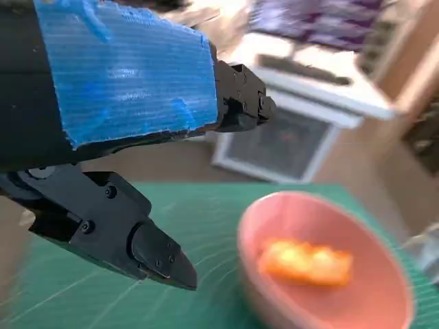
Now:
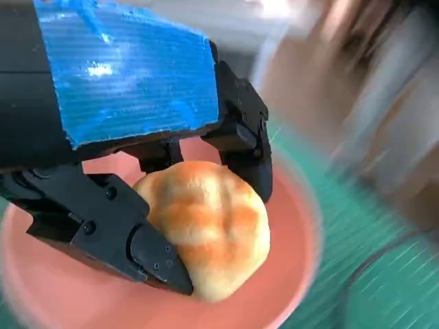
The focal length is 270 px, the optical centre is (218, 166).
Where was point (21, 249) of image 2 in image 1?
[251, 256]
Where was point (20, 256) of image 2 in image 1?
[252, 260]
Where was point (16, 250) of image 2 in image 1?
[251, 256]
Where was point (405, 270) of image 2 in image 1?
out of view
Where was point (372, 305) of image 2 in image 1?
out of view
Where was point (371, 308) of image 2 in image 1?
out of view
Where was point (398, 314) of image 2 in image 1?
out of view
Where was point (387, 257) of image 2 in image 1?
out of view
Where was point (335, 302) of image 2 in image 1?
out of view
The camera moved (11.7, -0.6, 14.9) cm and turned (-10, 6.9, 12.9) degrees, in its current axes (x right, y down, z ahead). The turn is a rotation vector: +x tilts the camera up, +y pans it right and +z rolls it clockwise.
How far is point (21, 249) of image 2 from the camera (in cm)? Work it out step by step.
In image 1: (251, 256)
Lens distortion: small
Without the rotation = (251, 256) rotated by (10, -6.9, -12.9) degrees = (231, 200)
Disparity in x = 231 - 21 = 210 px
Pixels from centre = 231 - 218 = 13 px
Depth = (focal length * move right - pixels from centre * move ahead) / disparity = (270 * 11.7 - 13 * 14.9) / 210 = (3159 - 193.7) / 210 = 2965.3 / 210 = 14.1 cm
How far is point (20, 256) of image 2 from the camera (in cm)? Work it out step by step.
In image 1: (252, 260)
Lens distortion: small
Without the rotation = (252, 260) rotated by (10, -6.9, -12.9) degrees = (233, 204)
Disparity in x = 233 - 20 = 213 px
Pixels from centre = 233 - 218 = 15 px
Depth = (focal length * move right - pixels from centre * move ahead) / disparity = (270 * 11.7 - 15 * 14.9) / 213 = (3159 - 223.5) / 213 = 2935.5 / 213 = 13.8 cm
